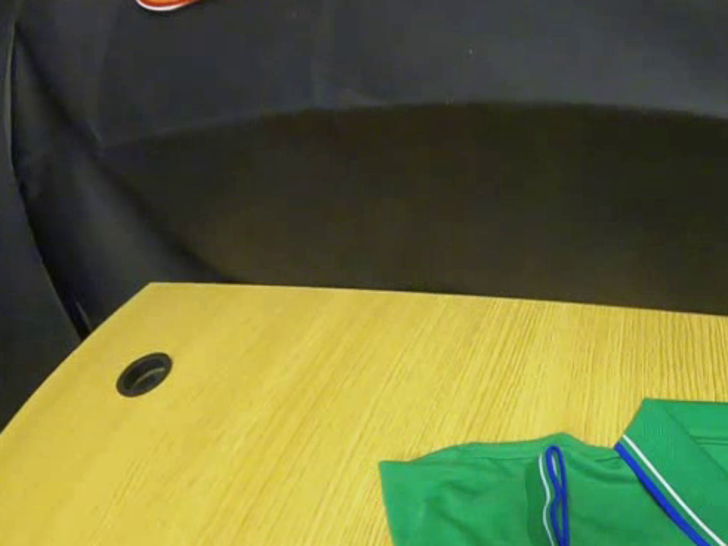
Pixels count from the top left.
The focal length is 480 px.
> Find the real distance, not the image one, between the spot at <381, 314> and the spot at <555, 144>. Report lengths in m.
0.21 m
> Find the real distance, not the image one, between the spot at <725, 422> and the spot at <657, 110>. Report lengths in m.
0.22 m
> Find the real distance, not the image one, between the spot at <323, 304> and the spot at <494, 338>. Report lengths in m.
0.17 m
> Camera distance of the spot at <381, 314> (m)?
0.40 m
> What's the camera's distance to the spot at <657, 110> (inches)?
9 in
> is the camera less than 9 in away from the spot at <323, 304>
no
